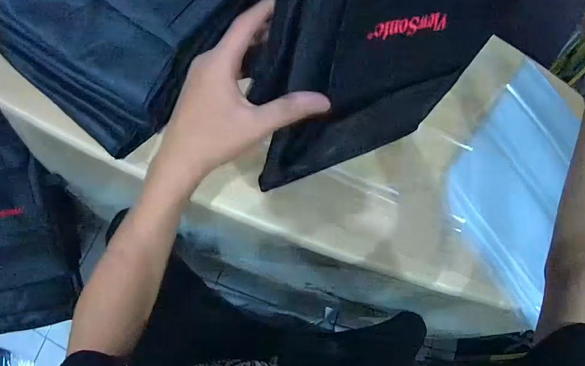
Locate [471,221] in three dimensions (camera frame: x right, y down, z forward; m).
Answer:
(0.255, 0.062, 0.479)

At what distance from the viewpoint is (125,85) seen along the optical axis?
0.362m

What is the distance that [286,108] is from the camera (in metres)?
0.246

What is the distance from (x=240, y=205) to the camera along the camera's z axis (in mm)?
420

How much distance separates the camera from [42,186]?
62.9 centimetres

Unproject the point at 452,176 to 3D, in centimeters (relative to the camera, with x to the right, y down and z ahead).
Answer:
(23.1, -0.2, 49.8)

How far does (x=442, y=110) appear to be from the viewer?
0.558 m

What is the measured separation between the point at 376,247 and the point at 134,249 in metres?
0.287

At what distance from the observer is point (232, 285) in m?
1.081

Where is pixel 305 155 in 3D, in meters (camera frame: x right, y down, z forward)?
(0.012, -0.025, 0.340)

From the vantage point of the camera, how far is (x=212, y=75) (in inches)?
9.49

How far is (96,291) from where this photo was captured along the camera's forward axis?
273 mm

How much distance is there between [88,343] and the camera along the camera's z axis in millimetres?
276
